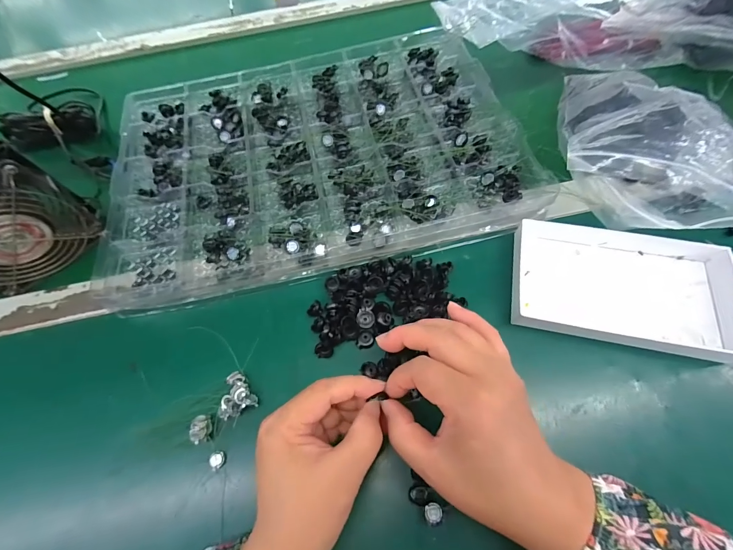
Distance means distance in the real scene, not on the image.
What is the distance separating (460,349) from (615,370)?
0.570ft

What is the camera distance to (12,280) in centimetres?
34.5

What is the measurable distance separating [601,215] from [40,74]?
81.4 cm

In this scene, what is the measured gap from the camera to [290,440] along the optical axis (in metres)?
0.192

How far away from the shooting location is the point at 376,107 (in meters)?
0.414

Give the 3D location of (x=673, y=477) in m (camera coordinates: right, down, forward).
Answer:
(0.231, 0.152, 0.255)

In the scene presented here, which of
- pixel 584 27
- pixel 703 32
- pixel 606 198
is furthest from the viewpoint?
pixel 584 27

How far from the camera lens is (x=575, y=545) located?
17.4 centimetres

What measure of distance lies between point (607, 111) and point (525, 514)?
1.062ft

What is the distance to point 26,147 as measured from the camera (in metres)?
0.468

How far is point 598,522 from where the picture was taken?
0.587ft

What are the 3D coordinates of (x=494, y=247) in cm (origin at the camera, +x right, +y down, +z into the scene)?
(12.8, -2.8, 33.8)

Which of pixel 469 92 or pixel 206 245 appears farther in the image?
pixel 469 92

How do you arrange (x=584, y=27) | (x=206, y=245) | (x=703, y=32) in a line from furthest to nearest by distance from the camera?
(x=584, y=27)
(x=703, y=32)
(x=206, y=245)

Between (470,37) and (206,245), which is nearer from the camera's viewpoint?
(206,245)

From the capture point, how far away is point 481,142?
0.367m

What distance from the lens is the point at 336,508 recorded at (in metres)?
0.186

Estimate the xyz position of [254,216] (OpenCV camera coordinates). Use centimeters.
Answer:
(-11.6, -6.0, 35.1)

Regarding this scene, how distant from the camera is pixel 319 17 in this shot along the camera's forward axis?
55.0 cm

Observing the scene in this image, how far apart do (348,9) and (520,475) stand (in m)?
0.662

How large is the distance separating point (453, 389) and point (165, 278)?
0.944ft

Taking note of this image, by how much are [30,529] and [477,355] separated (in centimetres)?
60.5

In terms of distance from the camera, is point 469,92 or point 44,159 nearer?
point 469,92
